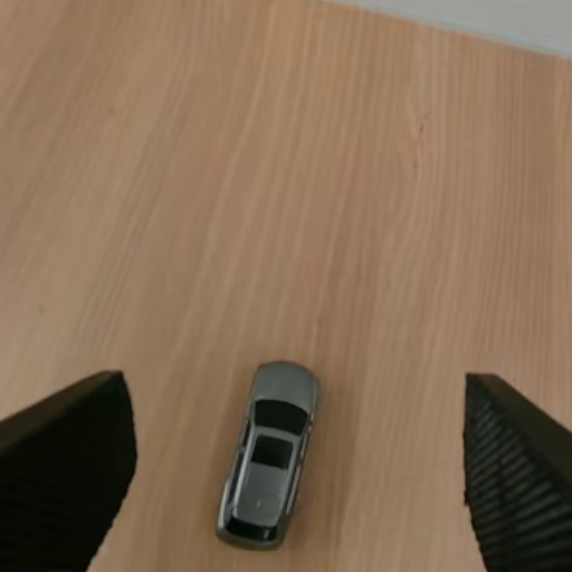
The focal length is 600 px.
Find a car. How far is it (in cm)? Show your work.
Position in the image: (267, 464)
Edge pixels: (246, 546), (292, 363)
Span in the image = sqrt((292 - 246)^2 + (546 - 363)^2) = 189 px
Real span: about 6.6 cm
Distance from the camera = focal length * real span / span in the image = 600 * 6.6 / 189 = 21.0 cm
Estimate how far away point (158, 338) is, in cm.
24.4
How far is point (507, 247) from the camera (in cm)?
29.0
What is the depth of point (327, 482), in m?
0.233
